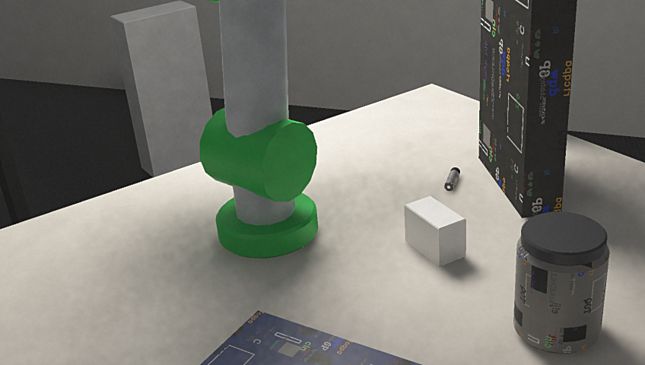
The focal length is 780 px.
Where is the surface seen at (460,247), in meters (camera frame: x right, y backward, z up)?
(0.170, -0.956, -0.080)

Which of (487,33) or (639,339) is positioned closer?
(639,339)

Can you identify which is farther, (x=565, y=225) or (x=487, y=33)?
(x=487, y=33)

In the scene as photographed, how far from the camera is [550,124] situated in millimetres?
980

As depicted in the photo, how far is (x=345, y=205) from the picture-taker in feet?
3.633

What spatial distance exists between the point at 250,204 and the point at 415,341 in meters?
0.289

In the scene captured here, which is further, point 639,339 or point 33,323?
point 33,323

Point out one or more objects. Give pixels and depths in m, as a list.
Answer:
- jar [560, 281]: 0.751 m
- battery [452, 179]: 1.124 m
- block [435, 230]: 0.934 m

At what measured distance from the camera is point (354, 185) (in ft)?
3.801

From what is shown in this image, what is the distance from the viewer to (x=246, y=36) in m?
0.905

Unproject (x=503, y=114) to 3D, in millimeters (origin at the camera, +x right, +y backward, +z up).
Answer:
(247, -1061, 93)

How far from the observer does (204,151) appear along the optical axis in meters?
0.993

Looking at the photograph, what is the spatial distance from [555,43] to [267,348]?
49.3 centimetres

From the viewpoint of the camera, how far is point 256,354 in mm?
810

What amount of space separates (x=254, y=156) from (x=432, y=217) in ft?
0.753

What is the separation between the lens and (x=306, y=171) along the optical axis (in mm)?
998

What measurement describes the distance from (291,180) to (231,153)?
0.273 ft

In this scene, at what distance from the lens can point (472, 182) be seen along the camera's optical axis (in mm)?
1138
